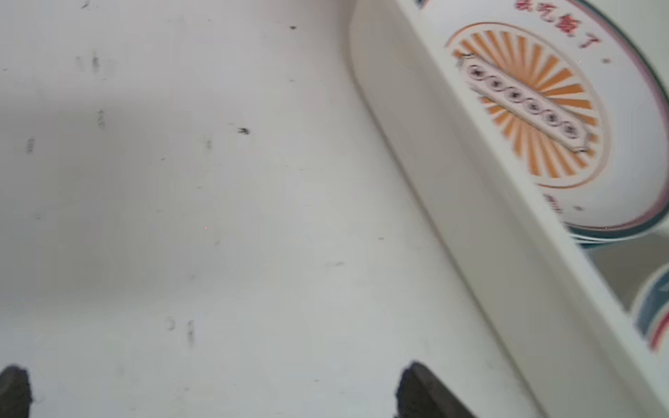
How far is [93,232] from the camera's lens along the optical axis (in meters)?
0.224

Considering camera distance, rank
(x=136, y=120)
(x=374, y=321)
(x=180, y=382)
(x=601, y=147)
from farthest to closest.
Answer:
1. (x=601, y=147)
2. (x=374, y=321)
3. (x=136, y=120)
4. (x=180, y=382)

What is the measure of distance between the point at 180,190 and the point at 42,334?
9.3cm

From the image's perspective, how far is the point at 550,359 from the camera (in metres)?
0.254

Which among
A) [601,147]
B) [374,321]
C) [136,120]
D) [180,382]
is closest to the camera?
[180,382]

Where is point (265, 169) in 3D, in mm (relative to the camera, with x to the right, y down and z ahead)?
(-40, -21, 272)

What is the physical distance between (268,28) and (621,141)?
23.6 centimetres

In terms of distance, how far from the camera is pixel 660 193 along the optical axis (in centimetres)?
33.8

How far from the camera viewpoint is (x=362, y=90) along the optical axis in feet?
1.036

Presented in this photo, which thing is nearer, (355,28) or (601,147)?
(355,28)

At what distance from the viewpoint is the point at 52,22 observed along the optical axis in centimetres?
24.4

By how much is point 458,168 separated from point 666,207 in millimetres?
152

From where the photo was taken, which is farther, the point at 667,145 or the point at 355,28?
the point at 667,145

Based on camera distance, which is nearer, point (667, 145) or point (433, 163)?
point (433, 163)

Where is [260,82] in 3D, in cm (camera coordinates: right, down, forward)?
(-4.6, -7.4, 28.8)

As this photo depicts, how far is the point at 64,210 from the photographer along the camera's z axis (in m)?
0.220

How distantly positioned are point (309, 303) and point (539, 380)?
110 mm

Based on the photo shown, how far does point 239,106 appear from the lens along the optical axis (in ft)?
0.909

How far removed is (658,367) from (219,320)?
167 mm

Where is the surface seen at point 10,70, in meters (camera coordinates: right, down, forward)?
(-0.183, -0.071, 0.225)

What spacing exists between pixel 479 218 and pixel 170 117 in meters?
0.166

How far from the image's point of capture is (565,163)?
33.3 centimetres

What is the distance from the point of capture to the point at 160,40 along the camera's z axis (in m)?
0.269
